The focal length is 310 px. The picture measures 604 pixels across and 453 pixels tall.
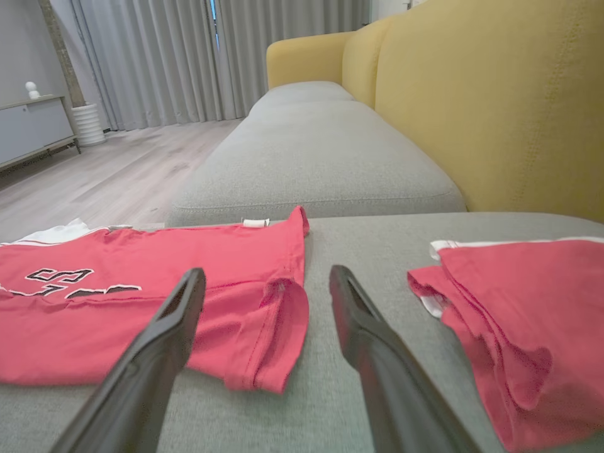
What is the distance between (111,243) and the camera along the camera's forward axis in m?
0.349

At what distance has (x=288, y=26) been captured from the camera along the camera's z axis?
3.199 meters

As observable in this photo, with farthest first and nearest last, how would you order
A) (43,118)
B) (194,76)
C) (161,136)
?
(194,76), (161,136), (43,118)

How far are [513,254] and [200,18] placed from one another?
3788 mm

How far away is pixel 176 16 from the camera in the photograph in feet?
10.270

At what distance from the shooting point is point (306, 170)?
61.2 cm

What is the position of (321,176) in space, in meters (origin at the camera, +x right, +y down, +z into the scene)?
(0.035, -0.092, 0.589)

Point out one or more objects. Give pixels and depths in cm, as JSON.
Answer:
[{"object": "yellow sofa backrest", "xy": [520, 94], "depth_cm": 48.2}]

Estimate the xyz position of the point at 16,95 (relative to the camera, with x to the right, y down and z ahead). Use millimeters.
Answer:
(-2341, -1092, 2295)

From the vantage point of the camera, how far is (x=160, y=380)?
2.57 inches

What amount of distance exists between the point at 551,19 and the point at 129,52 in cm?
390.1

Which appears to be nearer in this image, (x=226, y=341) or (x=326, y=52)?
(x=226, y=341)

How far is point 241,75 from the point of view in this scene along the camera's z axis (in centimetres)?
338.9

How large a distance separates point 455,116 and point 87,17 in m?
4.027

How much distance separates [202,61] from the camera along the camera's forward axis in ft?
10.896

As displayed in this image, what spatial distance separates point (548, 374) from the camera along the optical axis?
14.6 cm

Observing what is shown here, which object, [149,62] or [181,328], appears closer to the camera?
[181,328]

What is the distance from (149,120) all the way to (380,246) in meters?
3.952
